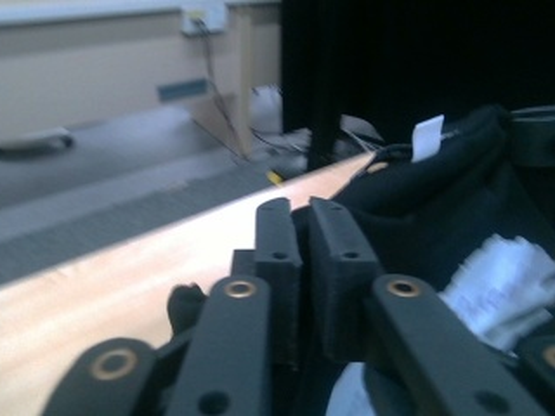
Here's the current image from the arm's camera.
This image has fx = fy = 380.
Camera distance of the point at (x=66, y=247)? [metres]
Somewhere near 1.23 meters.
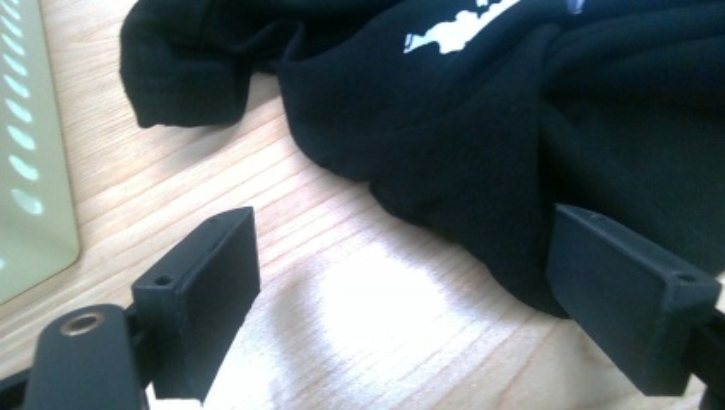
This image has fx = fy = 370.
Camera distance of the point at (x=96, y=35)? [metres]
Somewhere near 0.19 meters.
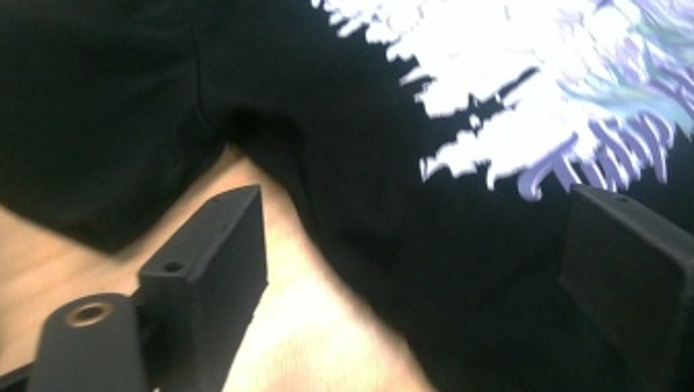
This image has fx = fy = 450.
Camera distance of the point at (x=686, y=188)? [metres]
Somewhere near 0.18 meters.
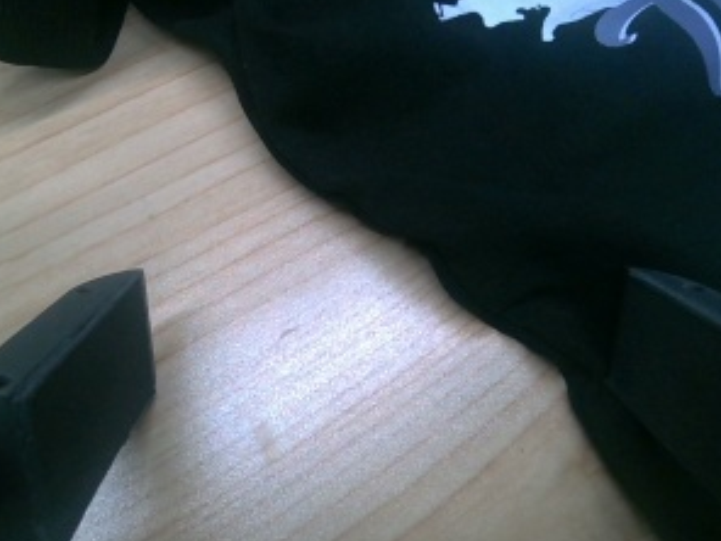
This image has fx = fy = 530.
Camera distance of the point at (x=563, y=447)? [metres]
Somewhere near 0.10 meters.
